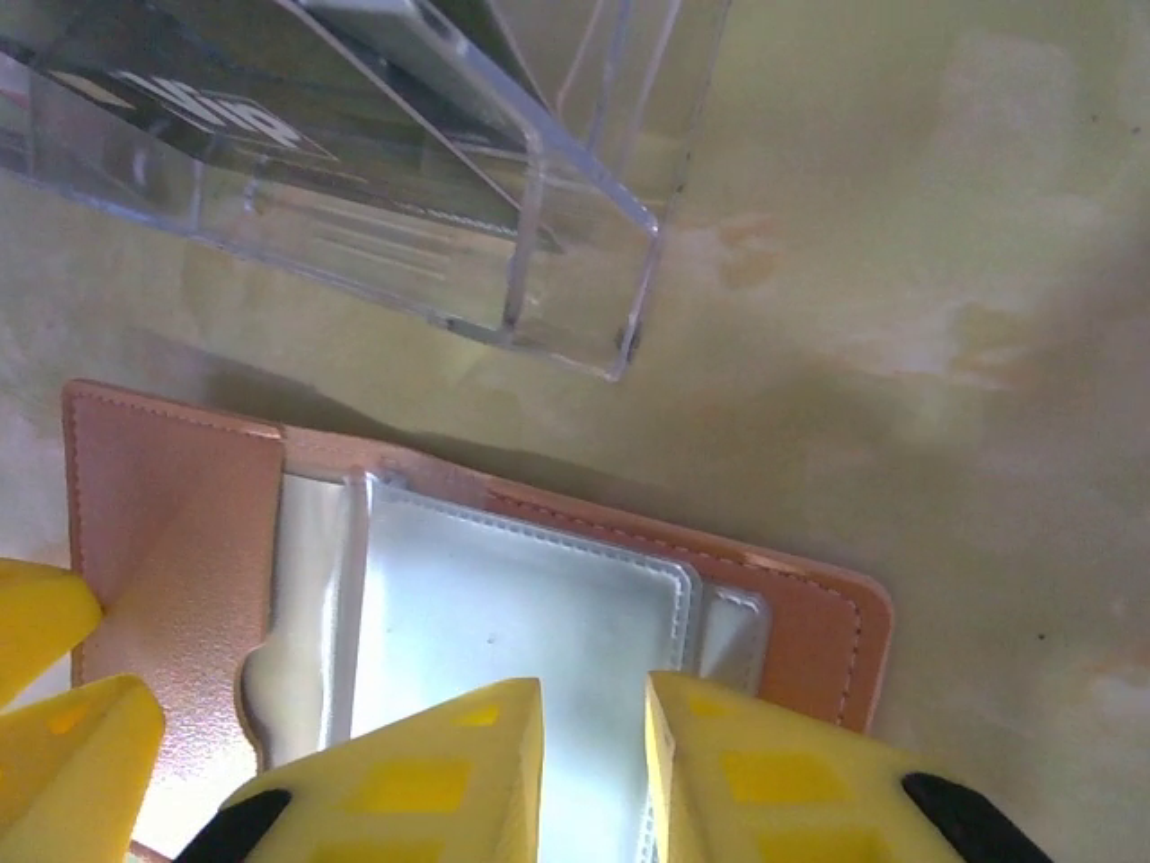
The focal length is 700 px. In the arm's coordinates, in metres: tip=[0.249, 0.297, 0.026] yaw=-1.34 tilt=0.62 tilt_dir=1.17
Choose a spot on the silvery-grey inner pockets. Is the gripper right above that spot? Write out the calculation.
Silvery-grey inner pockets: pixel (523, 621)
Going straight down, the gripper lands at: (615, 688)
Gap right in the image: about -0.014 m
Gap up in the image: about 0.009 m
Image right, in the arm's axes = (cos(yaw), sin(yaw)) = (cos(-1.34), sin(-1.34)) = (0.229, -0.973)
Image up, in the arm's axes = (-sin(yaw), cos(yaw)) = (0.973, 0.229)
Move = gap right * image right + gap up * image up = -0.014 * (0.229, -0.973) + 0.009 * (0.973, 0.229) = (0.006, 0.016) m
New position = tip + move = (0.249, 0.297) + (0.006, 0.016) = (0.255, 0.313) m
Distance to move = sqrt(0.006^2 + 0.016^2) = 0.017 m
Lined up (within 0.02 m)? 0.017 < 0.02, so yes
